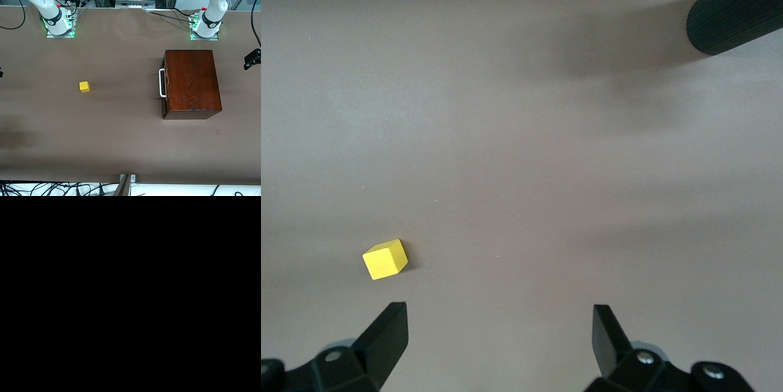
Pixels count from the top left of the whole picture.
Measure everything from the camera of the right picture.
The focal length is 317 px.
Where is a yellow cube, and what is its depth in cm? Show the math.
Location: (385, 259)
Opposite edges: (367, 266), (404, 252)
Size in the image = √((404 − 367)² + (266 − 252)²) = 40 px
Real size ≈ 6.6 cm
Distance = focal length × real size / size in the image = 317 × 6.6 / 40 = 52.3 cm
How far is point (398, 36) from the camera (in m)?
0.51
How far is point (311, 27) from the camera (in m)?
0.51
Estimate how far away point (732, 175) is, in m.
0.56
